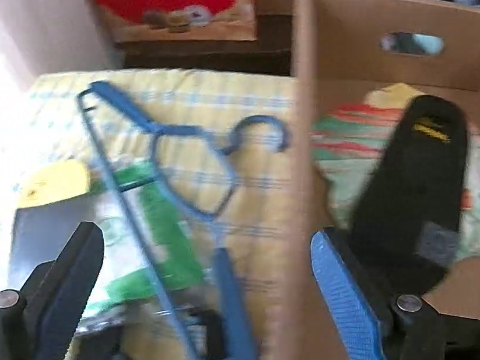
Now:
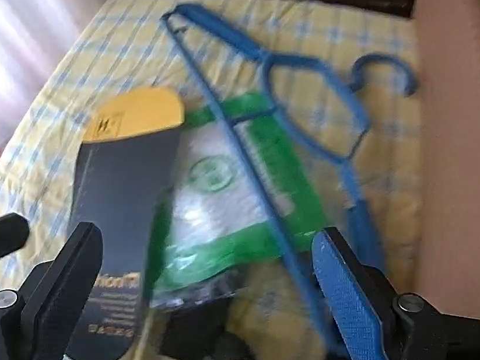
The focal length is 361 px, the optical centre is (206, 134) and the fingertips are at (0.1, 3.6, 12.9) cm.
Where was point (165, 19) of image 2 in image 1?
[81, 98]
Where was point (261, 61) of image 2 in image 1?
[152, 133]
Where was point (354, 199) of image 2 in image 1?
[218, 247]
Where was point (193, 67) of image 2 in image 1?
[96, 144]
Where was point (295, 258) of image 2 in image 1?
[168, 296]
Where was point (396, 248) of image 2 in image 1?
[261, 285]
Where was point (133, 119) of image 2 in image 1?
[53, 189]
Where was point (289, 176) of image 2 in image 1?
[168, 230]
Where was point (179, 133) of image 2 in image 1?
[87, 199]
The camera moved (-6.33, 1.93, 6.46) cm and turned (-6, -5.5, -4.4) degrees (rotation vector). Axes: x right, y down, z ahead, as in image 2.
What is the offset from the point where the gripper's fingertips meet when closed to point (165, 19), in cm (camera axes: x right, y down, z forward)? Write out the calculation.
Match in image 1: (81, 98)
Lens distortion: too large to triangulate
Estimated depth ≈ 34.0 cm
Right of the camera ≈ -4.0 cm
Down from the camera ≈ -11.3 cm
From the fingertips = (right, down, depth) − fingertips = (-4.0, -11.3, 34.0) − (0.1, 3.6, 12.9) = (-4.1, -14.9, 21.1) cm
Between the fingers? no
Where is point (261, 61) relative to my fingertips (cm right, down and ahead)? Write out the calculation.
Match in image 1: (152, 133)
Lens distortion: small
Corrected for the turn = (152, 133) rotated by (6, 5.5, 4.4) degrees = (188, 92)
Parallax in x = 188 − 261 = -73 px
Pixels from centre = 188 − 206 = -18 px
Depth = (focal length × move right − pixels from centre × move ahead) / parallax = (361 × (-6.33) − (-18) × 6.46) / (-73) = (-2285.13 − (-116.28)) / (-73) = -2168.85 / (-73) = 29.7 cm
Right of the camera = (x − centre x) × depth / focal length = (261 − 206) × 29.7 / 361 = 4.5 cm
Down from the camera = (y − centre y) × depth / focal length = (61 − 134) × 29.7 / 361 = -6.0 cm
From the fingertips = (right, down, depth) − fingertips = (4.5, -6.0, 29.7) − (0.1, 3.6, 12.9) = (4.4, -9.6, 16.8) cm
Between the fingers? no
